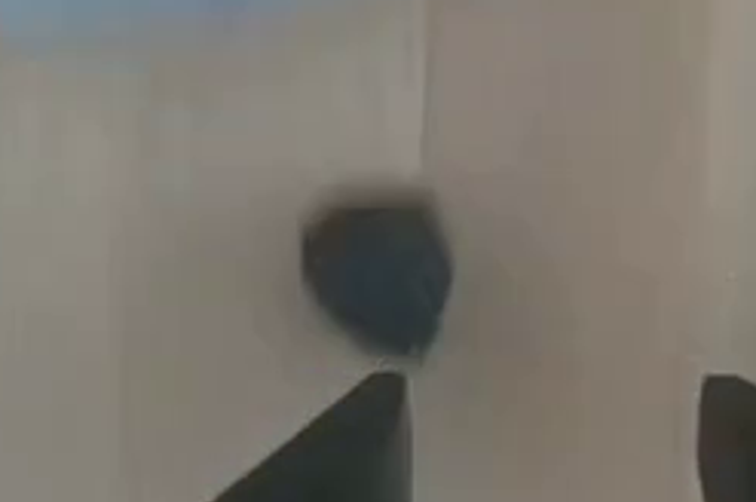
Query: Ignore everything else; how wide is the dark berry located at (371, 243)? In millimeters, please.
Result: 24 mm
